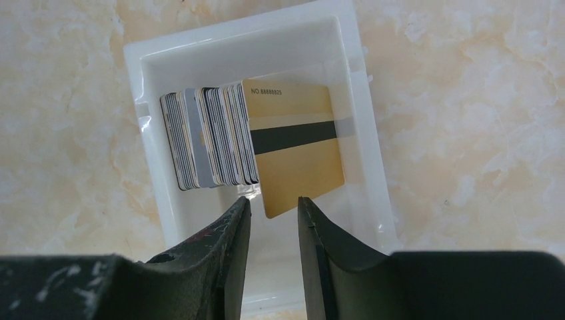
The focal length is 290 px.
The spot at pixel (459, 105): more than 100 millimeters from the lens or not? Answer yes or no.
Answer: Yes
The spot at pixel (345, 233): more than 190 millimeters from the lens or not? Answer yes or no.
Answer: No
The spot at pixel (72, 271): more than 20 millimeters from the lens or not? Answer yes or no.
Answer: Yes
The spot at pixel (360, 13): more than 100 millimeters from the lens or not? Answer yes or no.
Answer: Yes
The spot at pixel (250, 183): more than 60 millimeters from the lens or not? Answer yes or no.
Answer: Yes
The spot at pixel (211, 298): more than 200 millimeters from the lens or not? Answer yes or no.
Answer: No
